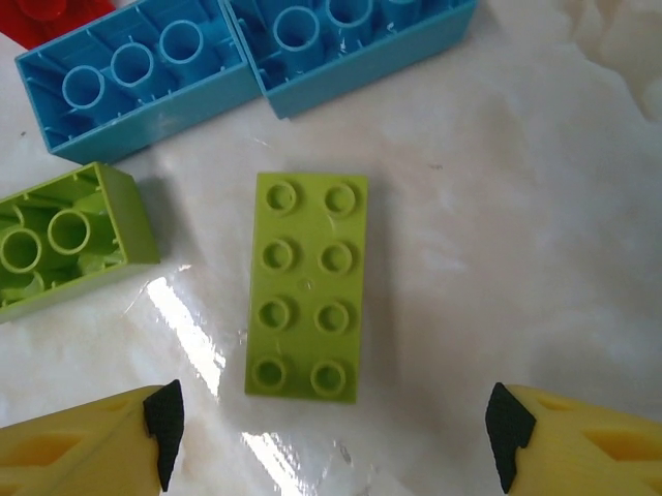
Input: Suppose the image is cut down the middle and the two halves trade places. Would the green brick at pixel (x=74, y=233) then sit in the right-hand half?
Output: yes
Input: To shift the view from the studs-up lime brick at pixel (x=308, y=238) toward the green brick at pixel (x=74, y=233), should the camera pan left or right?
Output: left
